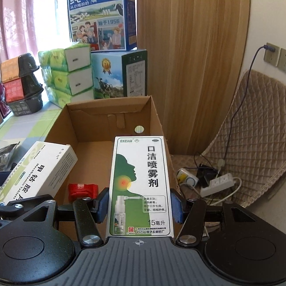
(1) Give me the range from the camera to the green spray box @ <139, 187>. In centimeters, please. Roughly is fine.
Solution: 13 cm
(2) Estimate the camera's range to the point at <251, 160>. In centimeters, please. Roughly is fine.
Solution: 54 cm
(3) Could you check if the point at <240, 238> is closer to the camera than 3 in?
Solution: yes
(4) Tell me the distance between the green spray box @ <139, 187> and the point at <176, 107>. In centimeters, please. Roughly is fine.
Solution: 70 cm
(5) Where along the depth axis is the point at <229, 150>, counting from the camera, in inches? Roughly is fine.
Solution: 28 in
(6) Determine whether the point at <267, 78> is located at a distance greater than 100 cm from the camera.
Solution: no
